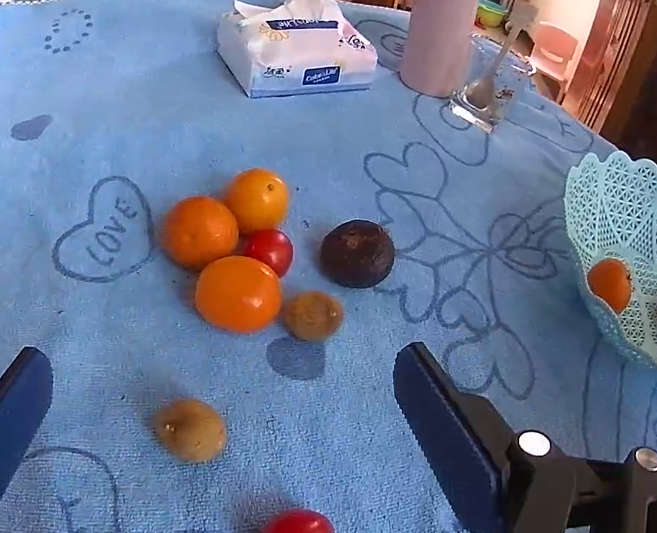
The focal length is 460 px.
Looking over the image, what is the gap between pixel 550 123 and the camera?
45.5cm

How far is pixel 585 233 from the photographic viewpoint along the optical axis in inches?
12.87

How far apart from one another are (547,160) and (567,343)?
0.211 metres

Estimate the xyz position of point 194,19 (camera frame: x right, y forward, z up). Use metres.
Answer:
(-0.129, 0.406, 0.253)

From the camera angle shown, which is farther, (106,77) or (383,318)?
(106,77)

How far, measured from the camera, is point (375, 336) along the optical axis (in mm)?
243

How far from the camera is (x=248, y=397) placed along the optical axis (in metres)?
0.204

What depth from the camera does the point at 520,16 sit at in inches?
15.76

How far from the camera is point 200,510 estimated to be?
0.164 meters

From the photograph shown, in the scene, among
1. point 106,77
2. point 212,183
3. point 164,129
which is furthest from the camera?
point 106,77

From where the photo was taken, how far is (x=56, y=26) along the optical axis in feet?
1.169

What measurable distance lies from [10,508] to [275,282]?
6.31 inches

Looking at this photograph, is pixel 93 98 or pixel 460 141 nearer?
pixel 93 98

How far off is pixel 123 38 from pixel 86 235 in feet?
0.834

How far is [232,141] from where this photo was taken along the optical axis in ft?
1.022

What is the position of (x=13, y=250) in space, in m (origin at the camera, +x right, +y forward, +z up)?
(-0.173, 0.210, 0.006)

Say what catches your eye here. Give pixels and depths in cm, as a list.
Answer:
- brown fruit (191, 429): 16.6 cm

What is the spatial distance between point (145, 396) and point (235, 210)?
0.108 meters
